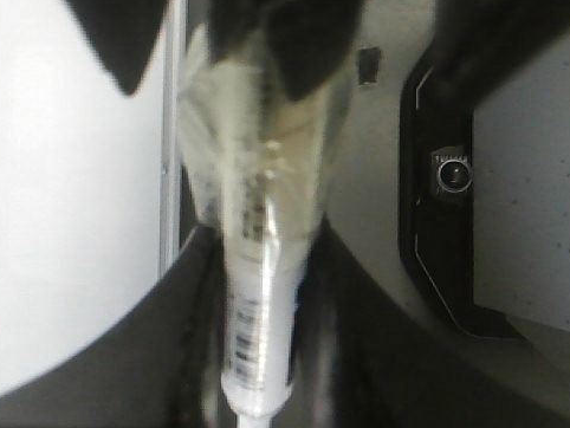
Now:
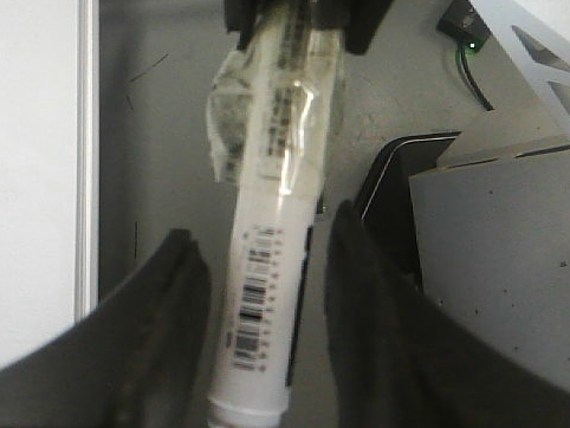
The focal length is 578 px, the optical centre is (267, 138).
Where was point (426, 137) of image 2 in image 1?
hidden
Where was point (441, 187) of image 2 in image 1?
hidden
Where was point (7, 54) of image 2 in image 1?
out of view
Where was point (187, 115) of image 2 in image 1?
out of view
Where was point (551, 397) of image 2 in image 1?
on the gripper
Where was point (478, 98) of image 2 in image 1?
out of view
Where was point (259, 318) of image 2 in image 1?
moved
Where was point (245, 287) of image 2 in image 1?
moved
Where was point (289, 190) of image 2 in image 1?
moved
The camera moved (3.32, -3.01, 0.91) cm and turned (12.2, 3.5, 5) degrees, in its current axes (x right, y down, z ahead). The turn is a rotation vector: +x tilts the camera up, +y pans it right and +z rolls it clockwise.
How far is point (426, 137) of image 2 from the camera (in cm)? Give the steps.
Match in image 1: hidden, so can't triangulate
Depth ≈ 101.0 cm
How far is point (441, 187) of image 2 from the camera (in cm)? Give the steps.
Match in image 1: hidden, so can't triangulate
Depth ≈ 77.9 cm
